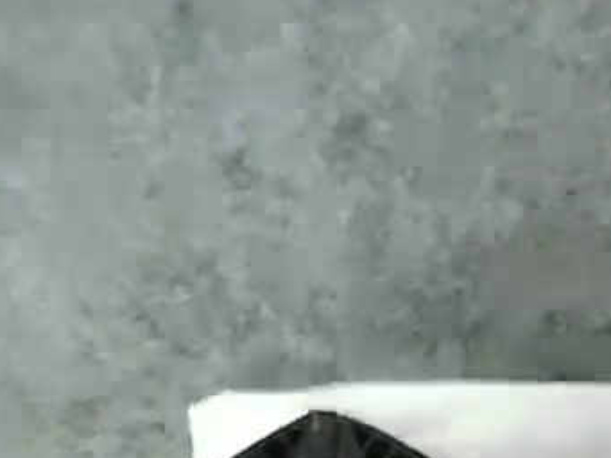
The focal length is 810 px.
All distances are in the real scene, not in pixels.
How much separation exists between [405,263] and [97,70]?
0.050 m

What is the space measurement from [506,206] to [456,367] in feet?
0.086

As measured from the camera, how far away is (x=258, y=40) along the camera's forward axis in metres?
0.113

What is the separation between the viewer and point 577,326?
0.122 metres

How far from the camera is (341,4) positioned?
0.111 metres

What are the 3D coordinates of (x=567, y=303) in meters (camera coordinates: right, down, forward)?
(0.040, 0.011, 0.121)

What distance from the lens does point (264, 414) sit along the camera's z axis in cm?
12.7

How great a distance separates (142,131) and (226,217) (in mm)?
16

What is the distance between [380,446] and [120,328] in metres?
0.043

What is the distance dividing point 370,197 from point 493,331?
0.028m

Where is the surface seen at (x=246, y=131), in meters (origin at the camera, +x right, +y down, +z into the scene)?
(-0.008, -0.013, 0.116)

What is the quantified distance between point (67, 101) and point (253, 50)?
0.026 m

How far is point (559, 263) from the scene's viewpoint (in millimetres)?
119

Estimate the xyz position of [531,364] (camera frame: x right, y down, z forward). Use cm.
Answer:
(3.5, 2.1, 12.3)

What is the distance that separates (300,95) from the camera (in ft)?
0.375

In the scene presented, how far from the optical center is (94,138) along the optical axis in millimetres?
117

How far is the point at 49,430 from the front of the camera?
0.423ft

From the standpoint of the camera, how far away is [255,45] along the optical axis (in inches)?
4.45
